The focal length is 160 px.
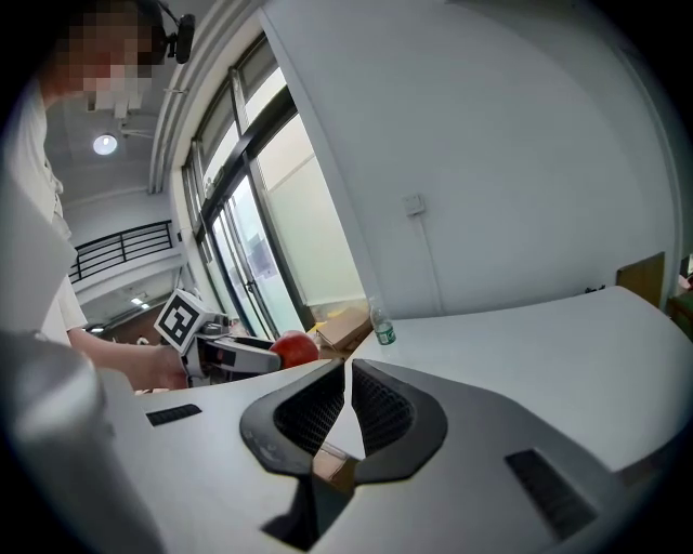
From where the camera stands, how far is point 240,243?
5.965 feet

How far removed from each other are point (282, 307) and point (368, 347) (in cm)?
142.5

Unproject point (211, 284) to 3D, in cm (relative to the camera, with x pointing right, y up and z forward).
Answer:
(-261.6, -14.2, 261.7)

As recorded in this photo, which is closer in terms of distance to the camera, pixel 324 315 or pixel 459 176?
pixel 459 176

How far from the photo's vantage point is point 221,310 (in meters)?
2.67

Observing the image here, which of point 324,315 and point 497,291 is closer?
point 497,291

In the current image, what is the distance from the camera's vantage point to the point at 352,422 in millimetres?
358

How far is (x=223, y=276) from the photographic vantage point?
2170 millimetres

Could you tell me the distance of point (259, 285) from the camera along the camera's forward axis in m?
1.88

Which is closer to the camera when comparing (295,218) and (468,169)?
(468,169)

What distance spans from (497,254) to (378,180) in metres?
0.61

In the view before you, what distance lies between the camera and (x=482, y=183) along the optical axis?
49.3 cm

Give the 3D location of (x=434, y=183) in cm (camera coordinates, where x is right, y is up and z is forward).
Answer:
(35.8, 38.7, 58.2)

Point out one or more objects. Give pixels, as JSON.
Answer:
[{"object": "apple", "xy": [291, 350]}]

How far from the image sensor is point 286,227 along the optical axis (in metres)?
1.42

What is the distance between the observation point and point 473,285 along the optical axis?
0.62 meters

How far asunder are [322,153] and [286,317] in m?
1.66

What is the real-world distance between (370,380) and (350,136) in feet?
3.06
